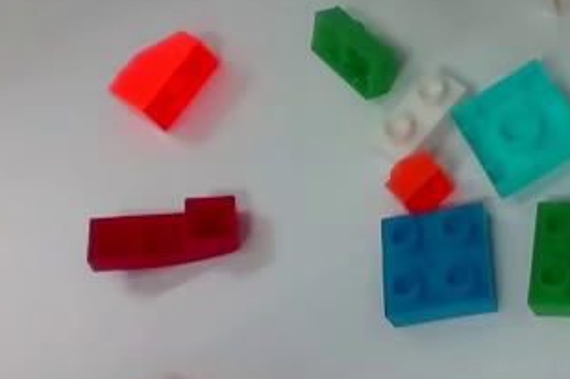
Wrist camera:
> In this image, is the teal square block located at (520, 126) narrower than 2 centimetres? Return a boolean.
False
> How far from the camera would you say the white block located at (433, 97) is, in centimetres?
Approx. 34.6 centimetres.
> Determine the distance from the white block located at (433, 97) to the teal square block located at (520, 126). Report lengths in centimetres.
Approx. 3.0 centimetres.
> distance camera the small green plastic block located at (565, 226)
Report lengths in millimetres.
Approx. 314 millimetres.
